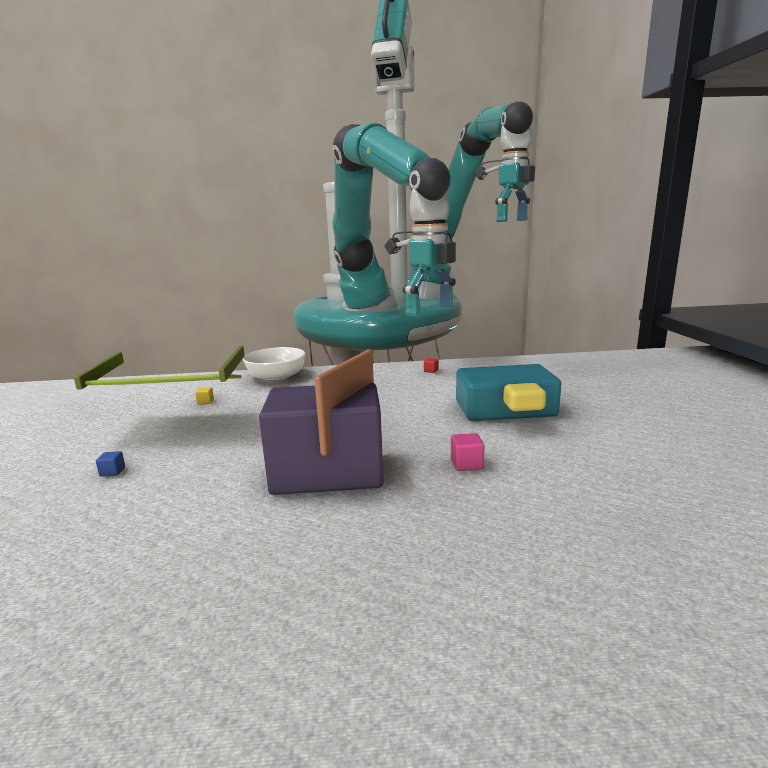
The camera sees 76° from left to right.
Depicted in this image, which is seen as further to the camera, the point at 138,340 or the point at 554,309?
the point at 138,340

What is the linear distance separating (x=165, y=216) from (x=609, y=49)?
2.88 meters

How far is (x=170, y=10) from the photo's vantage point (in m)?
3.09

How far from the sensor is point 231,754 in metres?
0.28

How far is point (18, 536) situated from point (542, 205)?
140.48 inches

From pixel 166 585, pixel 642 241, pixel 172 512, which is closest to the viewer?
pixel 166 585

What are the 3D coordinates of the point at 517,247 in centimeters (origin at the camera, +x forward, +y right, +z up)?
(370.0, 100.1, 102.4)

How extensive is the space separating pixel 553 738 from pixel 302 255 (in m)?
3.58

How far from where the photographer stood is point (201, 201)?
135.70 inches

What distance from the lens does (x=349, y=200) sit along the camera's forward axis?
1.15m

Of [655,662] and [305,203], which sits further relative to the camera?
[305,203]

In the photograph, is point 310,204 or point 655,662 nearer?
point 655,662

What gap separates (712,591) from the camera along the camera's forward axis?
1.287 feet

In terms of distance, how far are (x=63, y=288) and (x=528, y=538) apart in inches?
159.06

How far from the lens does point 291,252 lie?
3.60 meters

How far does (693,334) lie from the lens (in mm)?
1019

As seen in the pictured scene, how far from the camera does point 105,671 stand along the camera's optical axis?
0.34m

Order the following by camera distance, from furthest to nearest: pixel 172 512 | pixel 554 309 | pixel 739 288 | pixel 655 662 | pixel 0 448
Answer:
pixel 554 309, pixel 739 288, pixel 0 448, pixel 172 512, pixel 655 662

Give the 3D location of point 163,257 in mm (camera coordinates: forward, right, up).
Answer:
(3546, -1585, 909)

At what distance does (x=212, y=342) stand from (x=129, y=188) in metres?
1.18

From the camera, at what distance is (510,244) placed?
3690 mm

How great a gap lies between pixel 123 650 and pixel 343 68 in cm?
368.2

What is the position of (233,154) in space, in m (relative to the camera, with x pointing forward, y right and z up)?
(3.368, -1.027, 1.567)
